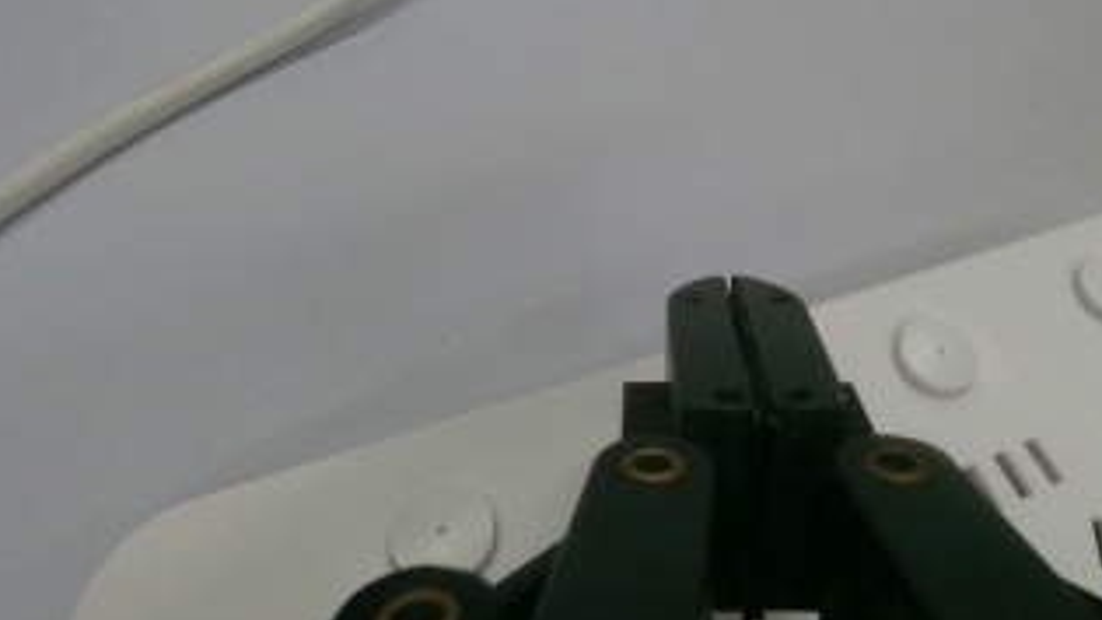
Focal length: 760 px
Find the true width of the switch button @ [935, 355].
0.6 in

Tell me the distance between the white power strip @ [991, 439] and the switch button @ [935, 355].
0.6 in

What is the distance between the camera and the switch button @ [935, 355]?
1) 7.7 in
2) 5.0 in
2)

